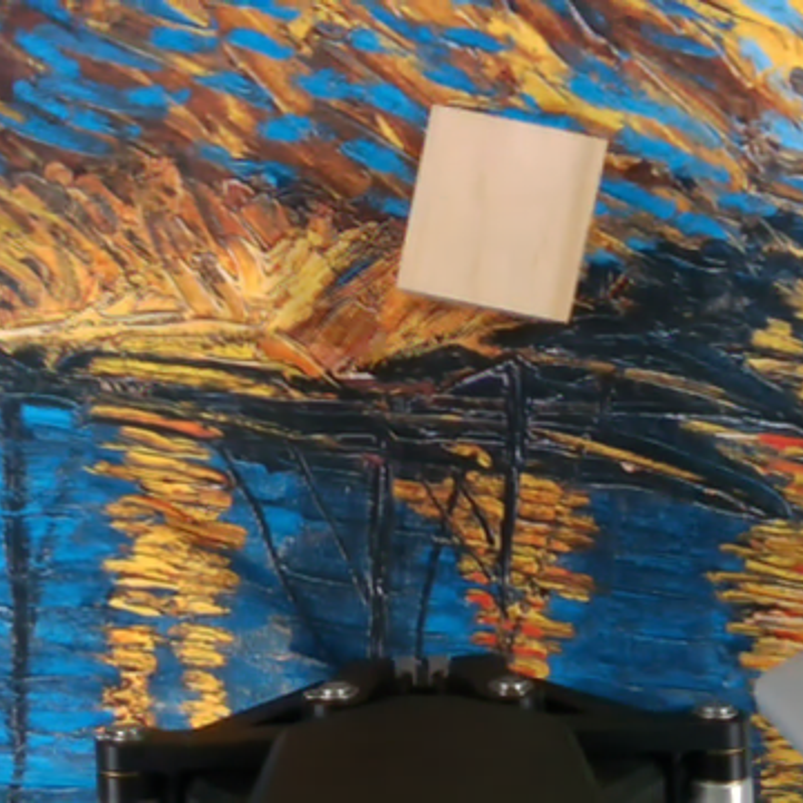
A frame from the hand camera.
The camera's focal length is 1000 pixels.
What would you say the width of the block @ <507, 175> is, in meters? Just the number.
0.060
